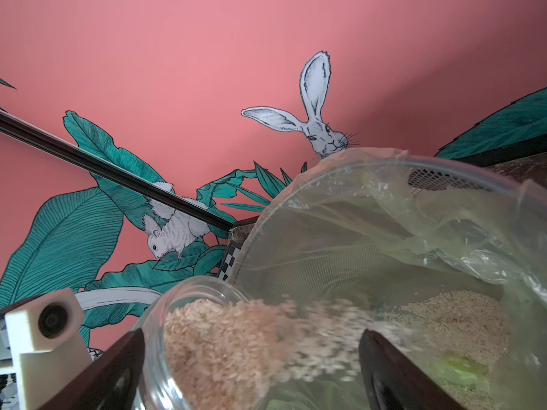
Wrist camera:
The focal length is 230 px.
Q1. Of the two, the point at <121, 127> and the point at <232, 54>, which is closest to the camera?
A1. The point at <232, 54>.

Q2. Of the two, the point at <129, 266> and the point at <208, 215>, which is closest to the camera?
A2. The point at <129, 266>.

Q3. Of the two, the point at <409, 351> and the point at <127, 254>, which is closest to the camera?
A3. The point at <409, 351>.

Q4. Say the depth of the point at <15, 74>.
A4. Approx. 39.3 centimeters.

